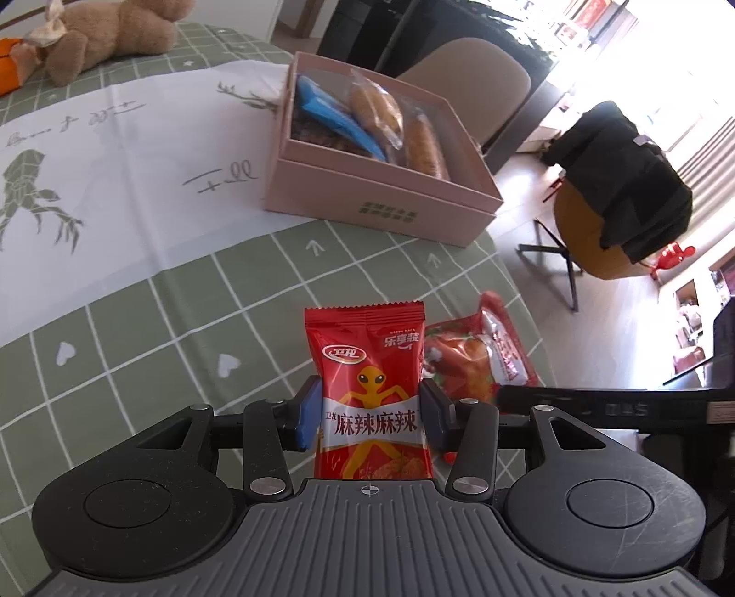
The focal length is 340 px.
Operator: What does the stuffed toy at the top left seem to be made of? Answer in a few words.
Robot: Soft plush fabric
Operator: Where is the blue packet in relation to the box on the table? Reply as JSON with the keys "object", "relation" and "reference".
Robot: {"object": "blue packet", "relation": "in", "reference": "box"}
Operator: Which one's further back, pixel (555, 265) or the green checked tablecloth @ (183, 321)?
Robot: Pixel (555, 265)
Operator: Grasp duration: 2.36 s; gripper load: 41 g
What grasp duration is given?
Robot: The grasp duration given is 2.36 s.
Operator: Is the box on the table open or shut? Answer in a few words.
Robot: Open at the top
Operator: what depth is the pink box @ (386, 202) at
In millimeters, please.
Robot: 264 mm
